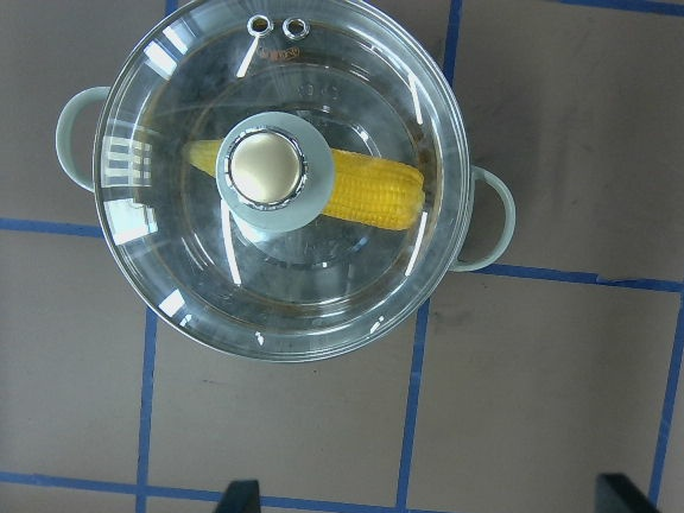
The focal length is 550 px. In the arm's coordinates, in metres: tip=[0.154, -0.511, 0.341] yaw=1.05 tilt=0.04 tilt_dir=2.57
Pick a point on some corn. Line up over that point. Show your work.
Corn: pixel (378, 192)
Spot straight below the gripper: (396, 328)
Offset right in the image ≈ -0.014 m
Offset up in the image ≈ 0.112 m
Image right, in the arm's axes = (cos(yaw), sin(yaw)) = (cos(1.05), sin(1.05)) = (0.498, 0.867)
Image up, in the arm's axes = (-sin(yaw), cos(yaw)) = (-0.867, 0.498)
Move = offset right × image right + offset up × image up = -0.014 × (0.498, 0.867) + 0.112 × (-0.867, 0.498) = (-0.104, 0.044) m
Goal = tip + move = (0.154, -0.511) + (-0.104, 0.044) = (0.050, -0.467) m
Length of the move = √((-0.104)² + 0.044²) = 0.113 m
Lined up before the move (within 0.02 m)? 0.113 ≥ 0.02, so no
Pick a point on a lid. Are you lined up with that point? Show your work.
Lid: pixel (283, 192)
Spot straight below the gripper: (396, 328)
Offset right in the image ≈ -0.064 m
Offset up in the image ≈ 0.102 m
Image right, in the arm's axes = (cos(yaw), sin(yaw)) = (cos(1.05), sin(1.05)) = (0.498, 0.867)
Image up, in the arm's axes = (-sin(yaw), cos(yaw)) = (-0.867, 0.498)
Move = offset right × image right + offset up × image up = -0.064 × (0.498, 0.867) + 0.102 × (-0.867, 0.498) = (-0.120, -0.005) m
Goal = tip + move = (0.154, -0.511) + (-0.120, -0.005) = (0.034, -0.516) m
Length of the move = √((-0.120)² + (-0.005)²) = 0.120 m
Lined up (within 0.02 m)? 0.120 ≥ 0.02, so no
